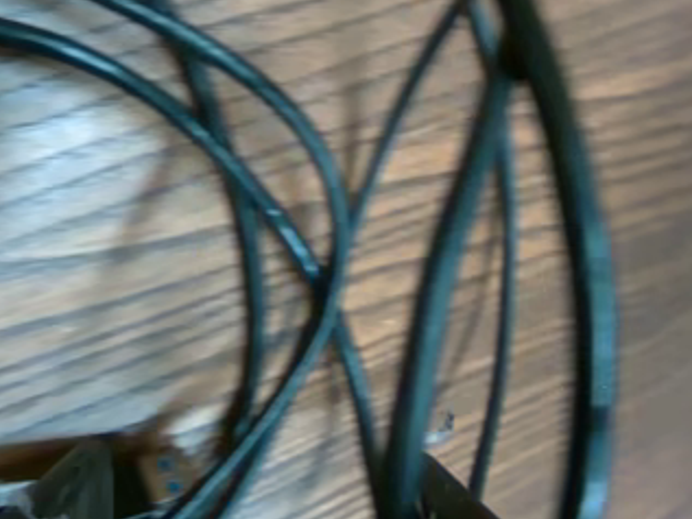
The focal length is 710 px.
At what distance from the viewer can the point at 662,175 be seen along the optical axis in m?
0.25

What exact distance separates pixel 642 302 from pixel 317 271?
0.13m

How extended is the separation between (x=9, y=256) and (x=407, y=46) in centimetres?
11.1

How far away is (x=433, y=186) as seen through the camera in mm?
198

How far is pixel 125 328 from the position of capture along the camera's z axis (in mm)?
157

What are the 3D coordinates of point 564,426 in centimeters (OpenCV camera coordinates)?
(7.1, 5.5, 24.6)

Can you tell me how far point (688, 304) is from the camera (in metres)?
0.27

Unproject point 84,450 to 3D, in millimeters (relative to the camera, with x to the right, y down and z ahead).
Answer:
(-33, 24, 87)

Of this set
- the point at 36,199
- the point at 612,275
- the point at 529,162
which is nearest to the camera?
the point at 36,199

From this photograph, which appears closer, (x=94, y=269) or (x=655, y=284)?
(x=94, y=269)

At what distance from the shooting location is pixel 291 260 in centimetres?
17.7

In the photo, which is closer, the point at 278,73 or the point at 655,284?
the point at 278,73

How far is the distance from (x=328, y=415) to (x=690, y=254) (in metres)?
0.15

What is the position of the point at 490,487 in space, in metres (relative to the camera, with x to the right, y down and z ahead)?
(0.044, 0.071, 0.231)

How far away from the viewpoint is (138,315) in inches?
6.22

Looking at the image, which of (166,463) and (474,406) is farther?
(474,406)

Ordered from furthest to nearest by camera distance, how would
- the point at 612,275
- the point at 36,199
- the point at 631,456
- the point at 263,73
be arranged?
the point at 631,456, the point at 612,275, the point at 263,73, the point at 36,199

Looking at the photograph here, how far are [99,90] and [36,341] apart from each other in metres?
0.06

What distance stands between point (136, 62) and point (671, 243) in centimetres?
19.7

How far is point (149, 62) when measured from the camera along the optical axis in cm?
14.9

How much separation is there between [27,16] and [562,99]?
0.499 ft

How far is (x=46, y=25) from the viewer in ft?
0.45

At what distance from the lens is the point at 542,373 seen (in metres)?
0.23
